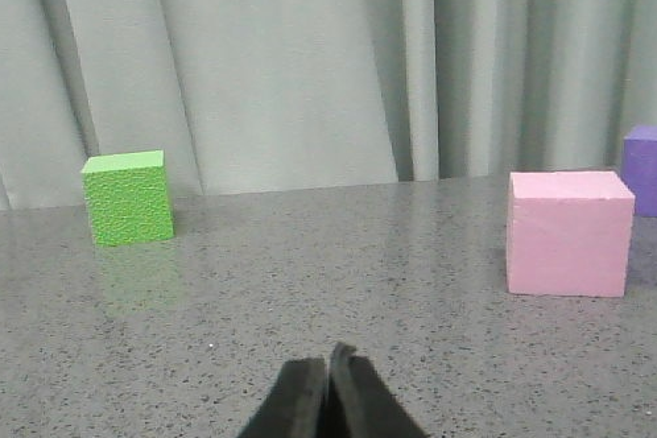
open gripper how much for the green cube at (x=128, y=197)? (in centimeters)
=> 6.2cm
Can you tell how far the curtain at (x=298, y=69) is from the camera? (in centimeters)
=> 61.0cm, roughly.
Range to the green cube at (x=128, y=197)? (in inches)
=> Around 19.7in.
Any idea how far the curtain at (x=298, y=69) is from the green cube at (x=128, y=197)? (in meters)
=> Just about 0.212m.
